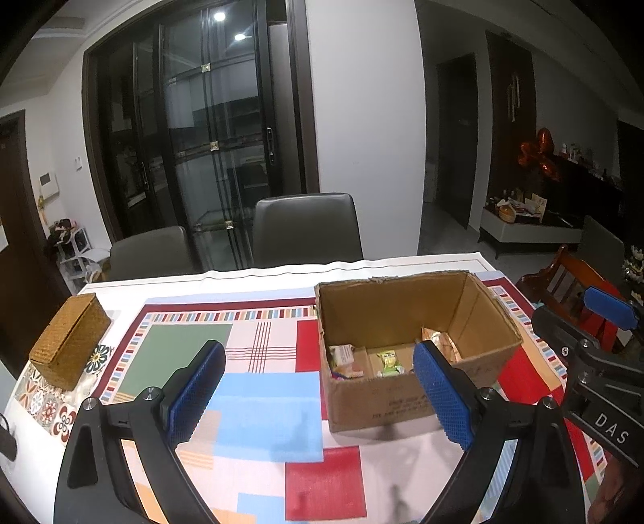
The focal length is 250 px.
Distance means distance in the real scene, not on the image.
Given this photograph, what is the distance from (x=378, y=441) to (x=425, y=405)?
0.080 meters

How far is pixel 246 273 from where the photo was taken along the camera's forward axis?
0.638m

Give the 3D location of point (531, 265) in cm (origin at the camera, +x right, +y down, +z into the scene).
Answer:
(211.8, -8.7, 178.5)

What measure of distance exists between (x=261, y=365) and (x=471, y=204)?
2783 millimetres

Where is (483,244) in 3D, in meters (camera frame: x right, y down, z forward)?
(1.726, -0.307, 2.171)

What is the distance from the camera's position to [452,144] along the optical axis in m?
2.481

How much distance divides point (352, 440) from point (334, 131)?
1.233 m

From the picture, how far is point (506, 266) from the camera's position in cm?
181.2

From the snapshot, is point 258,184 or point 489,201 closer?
point 258,184

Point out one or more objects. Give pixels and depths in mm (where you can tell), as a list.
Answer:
- woven yellow-brown box [71, 337]
- white packet [342, 355]: 349 mm
- brown cardboard box [401, 399]: 230 mm
- cloth [266, 343]: 434 mm

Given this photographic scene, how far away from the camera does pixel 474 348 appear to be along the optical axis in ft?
1.004

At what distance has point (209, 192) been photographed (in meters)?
1.356

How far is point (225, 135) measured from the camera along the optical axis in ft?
3.823

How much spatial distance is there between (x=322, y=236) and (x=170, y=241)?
1.736 ft

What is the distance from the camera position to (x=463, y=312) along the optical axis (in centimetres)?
33.9

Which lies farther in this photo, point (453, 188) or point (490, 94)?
point (453, 188)

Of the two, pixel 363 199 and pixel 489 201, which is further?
pixel 489 201

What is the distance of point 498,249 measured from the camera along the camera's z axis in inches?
75.67
